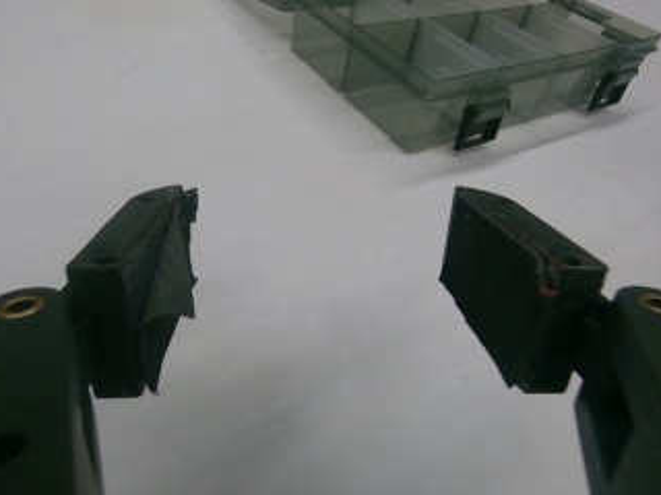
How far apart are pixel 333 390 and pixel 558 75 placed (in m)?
0.220

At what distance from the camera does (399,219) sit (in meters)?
0.200

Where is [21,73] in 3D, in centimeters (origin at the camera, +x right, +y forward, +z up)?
(-16.8, 22.8, 9.5)

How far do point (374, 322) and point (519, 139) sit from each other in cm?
16.5

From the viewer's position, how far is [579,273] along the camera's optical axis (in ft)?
0.254

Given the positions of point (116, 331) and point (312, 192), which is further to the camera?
point (312, 192)

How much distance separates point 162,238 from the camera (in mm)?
89

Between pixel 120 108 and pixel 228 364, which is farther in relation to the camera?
pixel 120 108

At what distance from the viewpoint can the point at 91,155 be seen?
19.3cm

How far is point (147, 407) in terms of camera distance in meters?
0.125

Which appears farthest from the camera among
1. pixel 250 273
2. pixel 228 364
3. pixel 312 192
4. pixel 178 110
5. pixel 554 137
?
pixel 554 137

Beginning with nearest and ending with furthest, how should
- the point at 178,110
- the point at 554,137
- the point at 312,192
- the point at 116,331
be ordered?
the point at 116,331, the point at 312,192, the point at 178,110, the point at 554,137

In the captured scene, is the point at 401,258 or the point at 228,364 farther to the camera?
the point at 401,258

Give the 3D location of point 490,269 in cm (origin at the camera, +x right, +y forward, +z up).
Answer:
(3.3, 9.5, -0.4)

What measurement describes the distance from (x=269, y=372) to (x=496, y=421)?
0.238 ft

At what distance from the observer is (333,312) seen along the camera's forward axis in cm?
16.0

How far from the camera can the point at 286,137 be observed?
22.8cm

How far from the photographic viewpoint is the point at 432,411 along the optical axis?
0.142 metres

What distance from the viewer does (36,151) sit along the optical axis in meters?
0.188

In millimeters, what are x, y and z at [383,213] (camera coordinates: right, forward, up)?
(23, 201, 15)

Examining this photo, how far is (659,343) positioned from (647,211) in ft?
0.675

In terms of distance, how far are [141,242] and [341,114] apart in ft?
0.634
